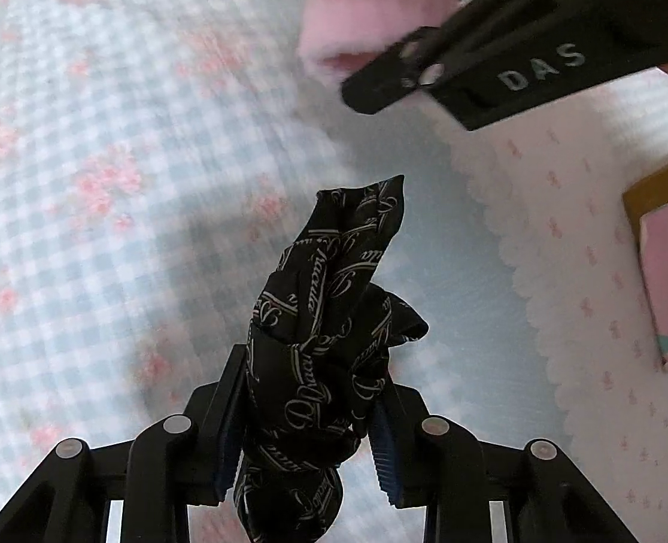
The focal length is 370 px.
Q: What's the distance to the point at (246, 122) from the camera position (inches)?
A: 8 in
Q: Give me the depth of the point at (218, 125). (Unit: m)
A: 0.19 m
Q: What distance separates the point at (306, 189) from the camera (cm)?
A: 19 cm
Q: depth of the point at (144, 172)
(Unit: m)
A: 0.17 m
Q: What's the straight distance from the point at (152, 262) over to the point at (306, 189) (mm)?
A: 88 mm
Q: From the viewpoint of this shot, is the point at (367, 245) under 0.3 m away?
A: Yes
